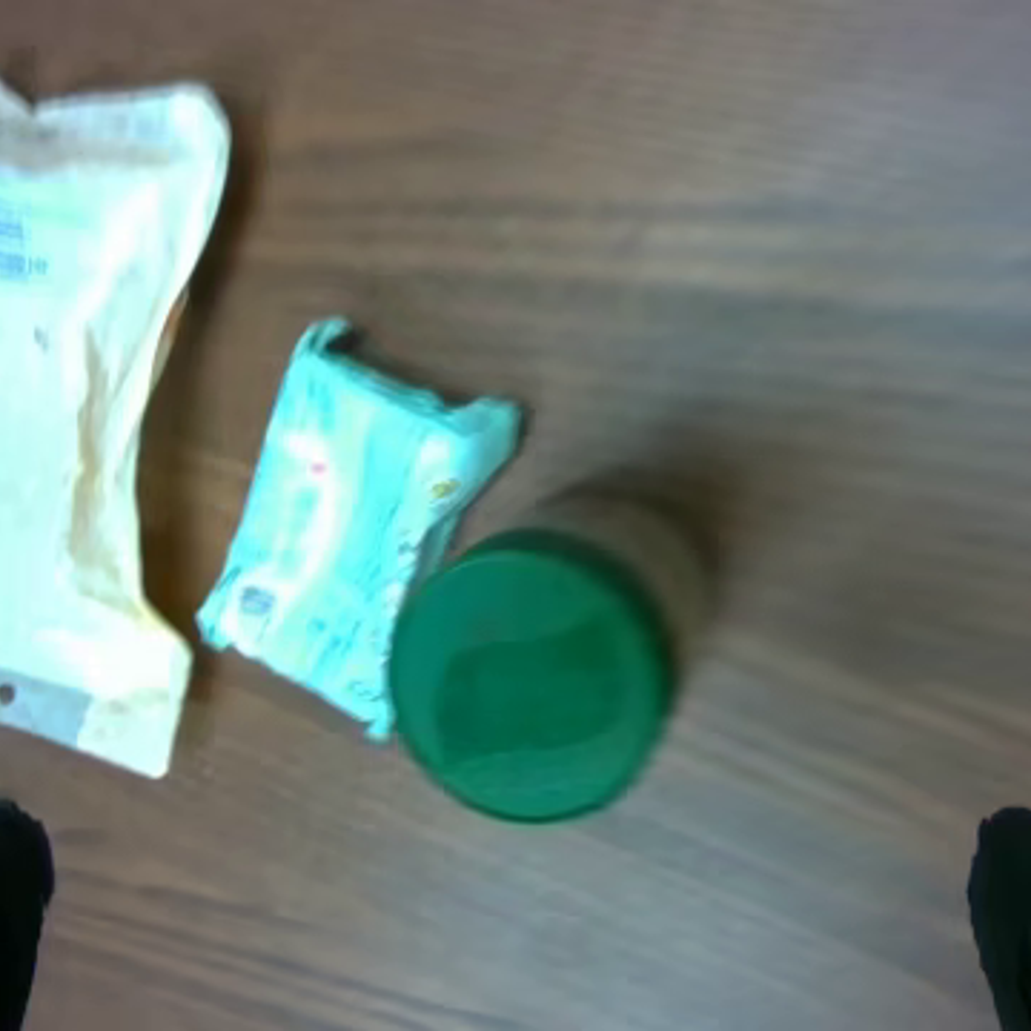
distance from camera to the teal packet @ (x=379, y=459)? Answer in metres. No need to be exact.
Answer: 0.27 meters or so.
distance from camera to the green lid? Answer in metres. No need to be exact.
Answer: 0.21 meters or so.
Before I do anything, I need to know how wide the green lid is. Answer in metres. No need to be exact.
Answer: It's about 0.06 meters across.
